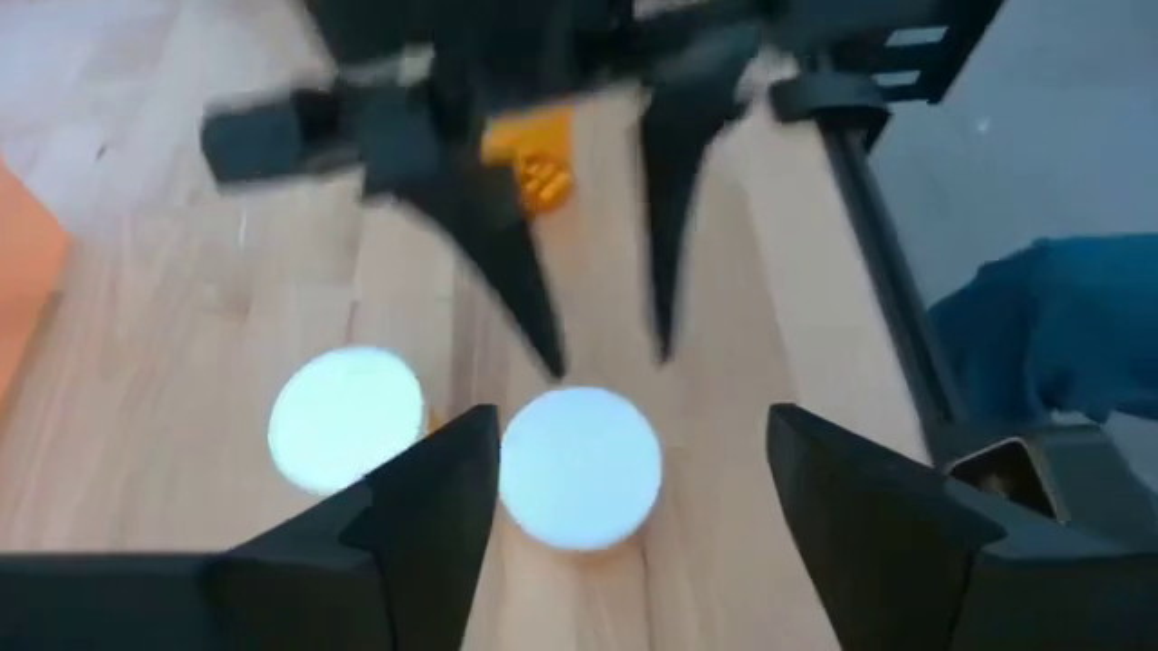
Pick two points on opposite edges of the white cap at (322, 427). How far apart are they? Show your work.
Physical size ≈ 4.4 cm
Endpoints: (274, 459), (411, 371)
Size in the image = √((411 - 274)² + (459 - 371)²) = 163 px
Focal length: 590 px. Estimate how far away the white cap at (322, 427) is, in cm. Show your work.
Depth = focal length · physical size / size in the image = 590 · 4.4 / 163 = 15.9 cm
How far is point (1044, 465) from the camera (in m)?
0.162
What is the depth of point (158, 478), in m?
0.227
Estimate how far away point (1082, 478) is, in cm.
15.8
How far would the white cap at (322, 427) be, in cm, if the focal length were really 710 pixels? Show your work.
Depth = focal length · physical size / size in the image = 710 · 4.4 / 163 = 19.2 cm
